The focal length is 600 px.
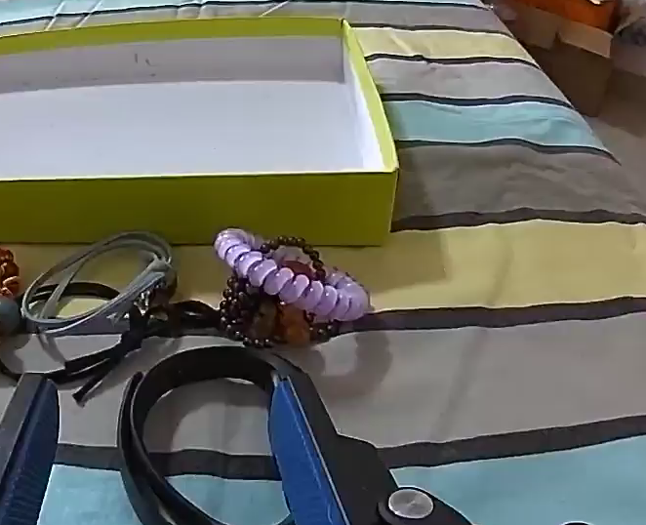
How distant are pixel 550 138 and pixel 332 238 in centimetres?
14.8

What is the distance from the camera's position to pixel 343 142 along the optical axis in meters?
0.282

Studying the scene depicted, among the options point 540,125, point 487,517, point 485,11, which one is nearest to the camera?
point 487,517

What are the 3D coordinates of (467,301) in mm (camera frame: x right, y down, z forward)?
(53, 14, 213)

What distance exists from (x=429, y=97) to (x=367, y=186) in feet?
0.441

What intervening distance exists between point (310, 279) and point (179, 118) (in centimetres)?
14.4

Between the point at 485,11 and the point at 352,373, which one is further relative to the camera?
the point at 485,11

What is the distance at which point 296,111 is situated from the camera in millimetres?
300

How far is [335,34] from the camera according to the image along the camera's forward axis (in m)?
0.319

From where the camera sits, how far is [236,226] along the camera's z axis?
0.711 ft

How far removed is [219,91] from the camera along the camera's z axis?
31.1 cm

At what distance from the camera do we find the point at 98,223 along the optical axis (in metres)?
0.211

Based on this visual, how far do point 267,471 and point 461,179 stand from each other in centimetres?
16.1

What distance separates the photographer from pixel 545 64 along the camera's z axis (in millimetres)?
1369

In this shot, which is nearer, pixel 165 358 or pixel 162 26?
pixel 165 358

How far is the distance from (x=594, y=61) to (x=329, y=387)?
4.607 ft

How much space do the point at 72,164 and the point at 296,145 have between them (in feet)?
0.342

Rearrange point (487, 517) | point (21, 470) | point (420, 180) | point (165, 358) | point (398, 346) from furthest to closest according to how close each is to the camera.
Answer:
1. point (420, 180)
2. point (398, 346)
3. point (165, 358)
4. point (487, 517)
5. point (21, 470)

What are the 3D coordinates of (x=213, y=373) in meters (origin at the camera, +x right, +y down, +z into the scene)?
(-0.033, 0.034, 0.180)

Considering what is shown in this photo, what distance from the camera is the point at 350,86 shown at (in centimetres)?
31.7

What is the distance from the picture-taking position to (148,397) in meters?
0.167

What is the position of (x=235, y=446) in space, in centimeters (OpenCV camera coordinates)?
(-2.3, 5.2, 16.5)
